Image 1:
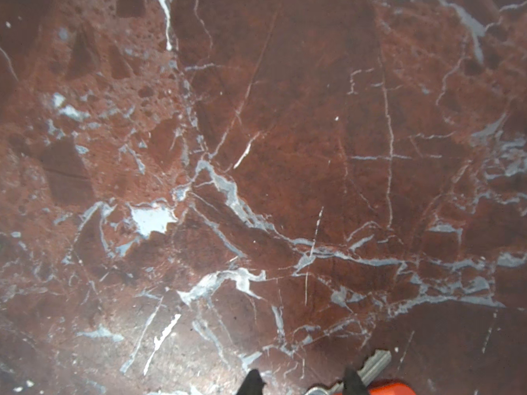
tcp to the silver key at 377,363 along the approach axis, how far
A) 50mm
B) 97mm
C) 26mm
C
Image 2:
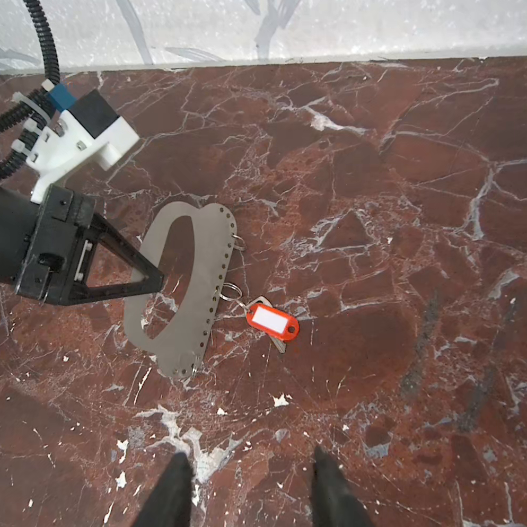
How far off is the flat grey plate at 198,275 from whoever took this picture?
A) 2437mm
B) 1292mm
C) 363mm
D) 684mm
C
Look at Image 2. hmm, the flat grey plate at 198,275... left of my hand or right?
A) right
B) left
B
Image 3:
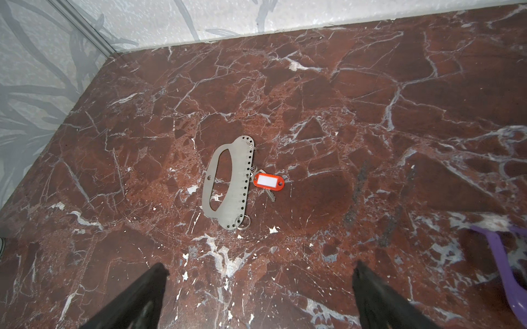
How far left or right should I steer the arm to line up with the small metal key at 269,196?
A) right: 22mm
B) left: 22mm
A
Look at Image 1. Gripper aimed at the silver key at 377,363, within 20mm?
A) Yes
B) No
B
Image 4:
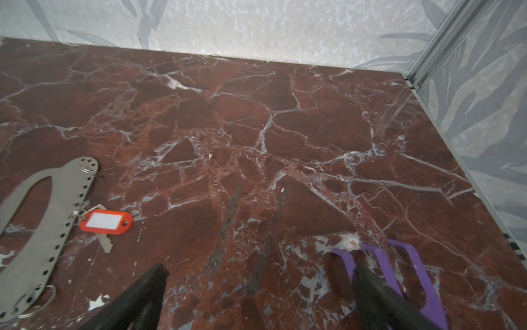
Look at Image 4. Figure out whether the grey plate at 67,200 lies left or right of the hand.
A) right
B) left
B
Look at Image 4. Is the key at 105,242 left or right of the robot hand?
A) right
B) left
B
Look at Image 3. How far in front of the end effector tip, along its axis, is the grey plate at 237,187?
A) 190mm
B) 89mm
A
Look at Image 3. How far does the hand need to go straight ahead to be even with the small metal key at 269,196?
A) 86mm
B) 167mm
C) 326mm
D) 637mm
B
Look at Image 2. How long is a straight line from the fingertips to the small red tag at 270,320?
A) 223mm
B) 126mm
A
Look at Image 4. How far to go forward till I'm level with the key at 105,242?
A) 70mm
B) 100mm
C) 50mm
A
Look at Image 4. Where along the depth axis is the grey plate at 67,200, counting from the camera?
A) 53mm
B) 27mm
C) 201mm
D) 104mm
C
